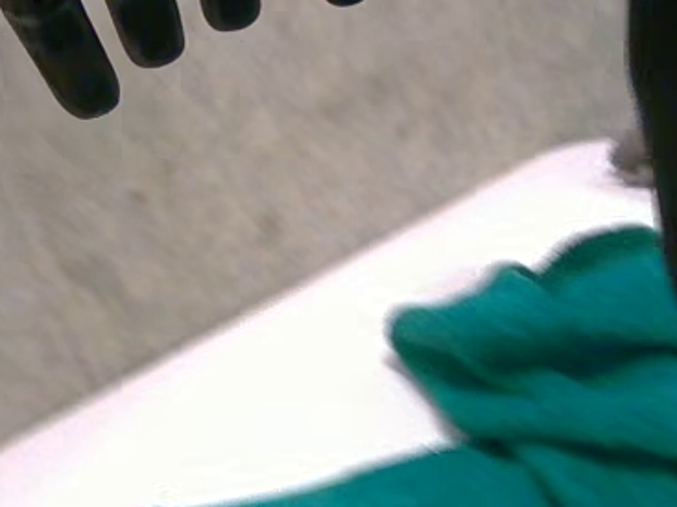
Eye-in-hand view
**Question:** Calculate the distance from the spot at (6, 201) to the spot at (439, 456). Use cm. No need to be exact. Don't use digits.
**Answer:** Forty-five centimetres.

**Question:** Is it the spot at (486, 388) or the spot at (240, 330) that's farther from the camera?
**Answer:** The spot at (240, 330).

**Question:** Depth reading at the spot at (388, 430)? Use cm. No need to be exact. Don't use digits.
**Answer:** Forty-two centimetres.

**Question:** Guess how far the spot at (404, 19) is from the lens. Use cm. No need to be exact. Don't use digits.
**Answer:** Eighty-three centimetres.

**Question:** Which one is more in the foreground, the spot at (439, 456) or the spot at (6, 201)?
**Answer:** The spot at (439, 456).

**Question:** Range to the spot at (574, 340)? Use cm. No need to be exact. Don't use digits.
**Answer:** Thirty-three centimetres.

